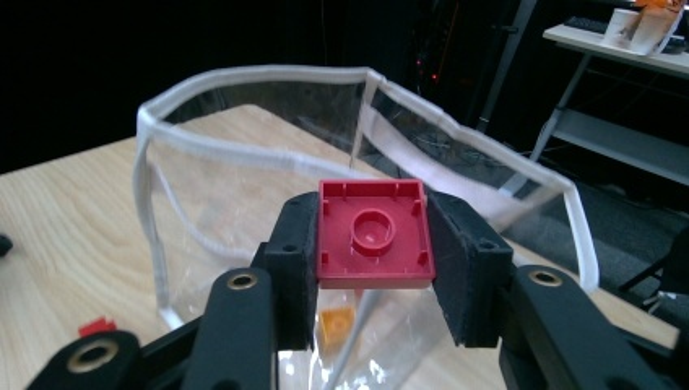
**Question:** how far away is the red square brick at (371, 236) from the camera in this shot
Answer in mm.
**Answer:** ~102 mm.

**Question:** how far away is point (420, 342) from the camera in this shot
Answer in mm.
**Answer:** ~335 mm.

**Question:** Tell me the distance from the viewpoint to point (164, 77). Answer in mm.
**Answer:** ~1271 mm.

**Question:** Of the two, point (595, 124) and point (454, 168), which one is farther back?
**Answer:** Point (595, 124).

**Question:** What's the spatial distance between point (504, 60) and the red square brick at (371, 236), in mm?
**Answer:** ~2087 mm.

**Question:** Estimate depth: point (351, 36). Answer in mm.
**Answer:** ~1584 mm.

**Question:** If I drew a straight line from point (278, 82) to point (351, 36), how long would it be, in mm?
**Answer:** ~1413 mm.

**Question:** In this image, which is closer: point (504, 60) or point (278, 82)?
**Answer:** Point (278, 82).

